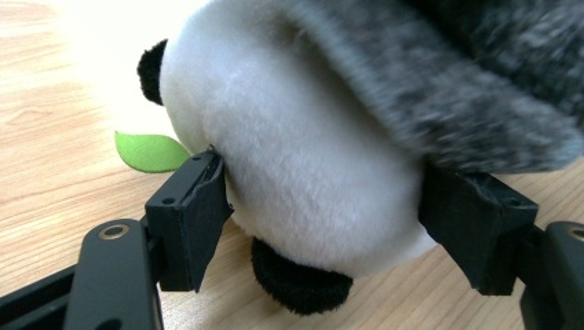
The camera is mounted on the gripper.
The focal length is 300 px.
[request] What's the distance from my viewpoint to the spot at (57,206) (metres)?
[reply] about 0.143 metres
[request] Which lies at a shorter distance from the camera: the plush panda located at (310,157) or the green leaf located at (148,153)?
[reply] the plush panda
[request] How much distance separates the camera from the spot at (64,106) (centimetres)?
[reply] about 18.9 centimetres
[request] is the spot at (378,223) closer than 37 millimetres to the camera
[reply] nope
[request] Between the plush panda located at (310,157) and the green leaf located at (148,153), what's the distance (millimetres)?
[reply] about 133 millimetres
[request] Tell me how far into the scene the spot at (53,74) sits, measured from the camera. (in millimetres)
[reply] about 208 millimetres
